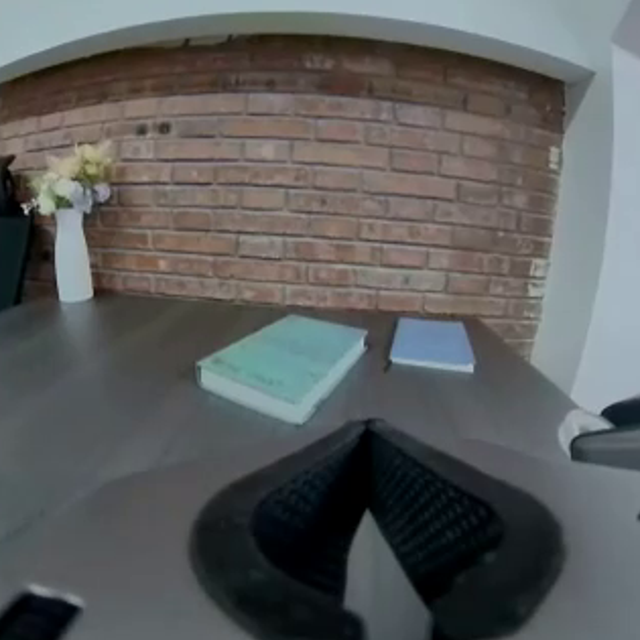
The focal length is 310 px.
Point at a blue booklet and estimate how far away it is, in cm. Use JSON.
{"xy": [425, 342], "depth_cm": 58.7}
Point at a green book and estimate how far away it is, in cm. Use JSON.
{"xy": [285, 368], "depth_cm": 40.5}
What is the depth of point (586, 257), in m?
0.64
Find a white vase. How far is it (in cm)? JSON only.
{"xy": [78, 281], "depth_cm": 62.4}
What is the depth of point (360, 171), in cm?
71.5
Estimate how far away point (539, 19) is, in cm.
53.2
